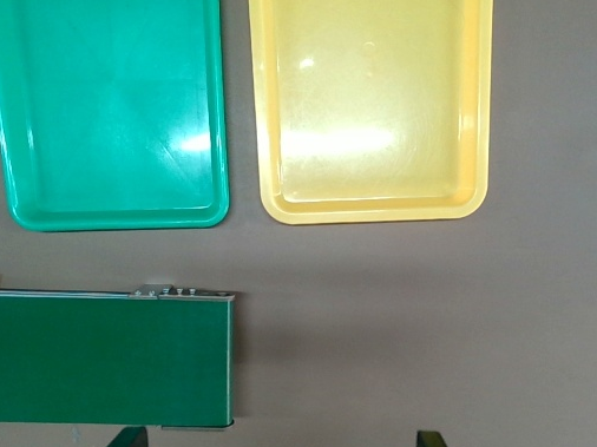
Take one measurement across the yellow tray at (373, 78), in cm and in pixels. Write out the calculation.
Real span ≈ 26.3 cm
Edge pixels: (256, 107), (487, 107)
Span in pixels = 487 - 256 = 231 px
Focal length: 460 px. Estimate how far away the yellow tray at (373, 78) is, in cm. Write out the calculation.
Depth = focal length × real span / span in pixels = 460 × 26.3 / 231 = 52.4 cm
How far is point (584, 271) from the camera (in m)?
0.577
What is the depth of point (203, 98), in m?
0.526
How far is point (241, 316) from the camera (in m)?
0.574
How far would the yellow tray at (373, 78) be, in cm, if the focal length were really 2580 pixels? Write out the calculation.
Depth = focal length × real span / span in pixels = 2580 × 26.3 / 231 = 293.7 cm
